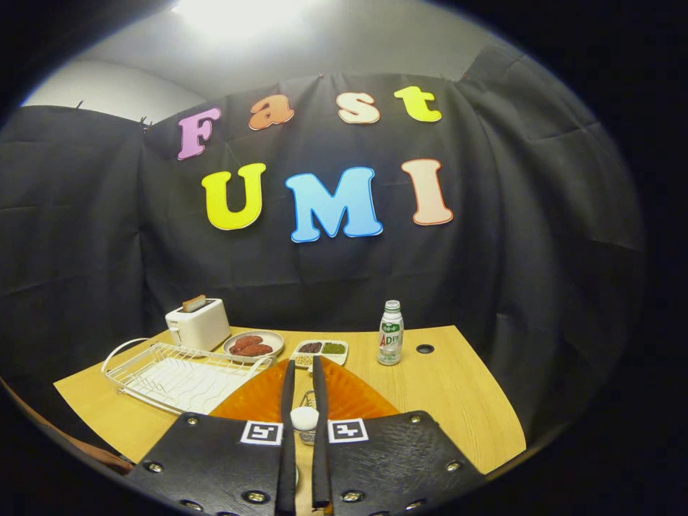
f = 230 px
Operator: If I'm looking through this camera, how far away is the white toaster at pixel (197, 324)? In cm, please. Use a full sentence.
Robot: The estimated depth of the white toaster at pixel (197, 324) from the camera is 57.1 cm.
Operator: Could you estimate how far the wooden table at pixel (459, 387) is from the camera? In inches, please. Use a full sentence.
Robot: The range from the camera to the wooden table at pixel (459, 387) is 15.8 in.
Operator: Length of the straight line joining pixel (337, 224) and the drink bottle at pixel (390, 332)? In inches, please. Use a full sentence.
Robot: The vector from pixel (337, 224) to the drink bottle at pixel (390, 332) has a length of 19.3 in.
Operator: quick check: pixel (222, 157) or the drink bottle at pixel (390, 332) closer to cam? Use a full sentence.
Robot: Measured from the camera, the closer of pixel (222, 157) and the drink bottle at pixel (390, 332) is the drink bottle at pixel (390, 332).
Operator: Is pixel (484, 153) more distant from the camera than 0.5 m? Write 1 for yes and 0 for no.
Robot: 1
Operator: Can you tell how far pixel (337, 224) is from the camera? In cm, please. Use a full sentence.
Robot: Measured from the camera, pixel (337, 224) is 84.9 cm away.
